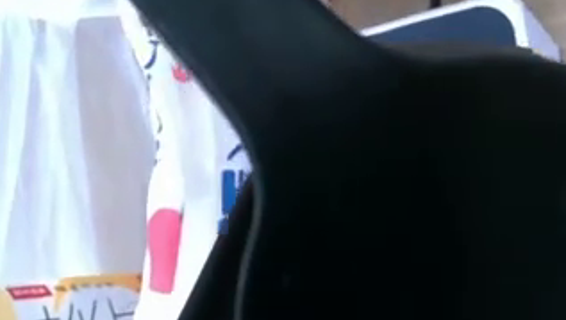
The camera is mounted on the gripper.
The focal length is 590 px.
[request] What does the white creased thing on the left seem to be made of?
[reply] It seems to be made of thin plastic.
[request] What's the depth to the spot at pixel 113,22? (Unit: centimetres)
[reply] 33.2 centimeters
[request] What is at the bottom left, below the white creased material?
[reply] a yellow and white printed item
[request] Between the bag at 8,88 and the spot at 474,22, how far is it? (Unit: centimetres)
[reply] 23.1 centimeters
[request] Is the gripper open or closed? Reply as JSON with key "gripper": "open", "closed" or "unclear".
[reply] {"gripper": "unclear"}
